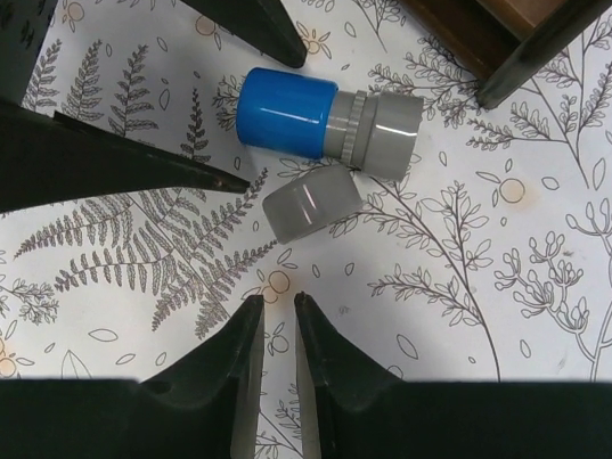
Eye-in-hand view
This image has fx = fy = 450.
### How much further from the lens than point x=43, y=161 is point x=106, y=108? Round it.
0.09 m

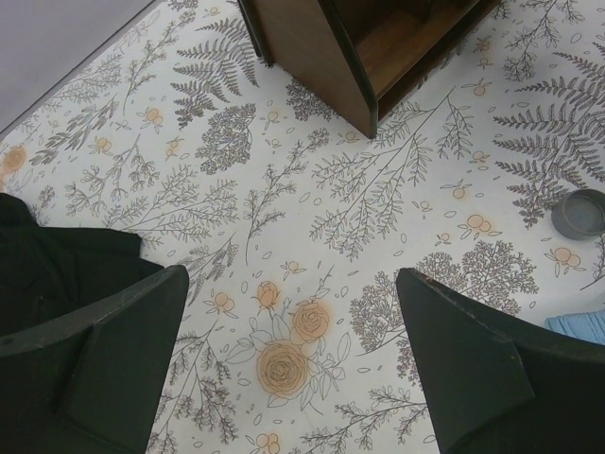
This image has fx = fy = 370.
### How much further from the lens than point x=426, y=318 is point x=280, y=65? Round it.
0.22 m

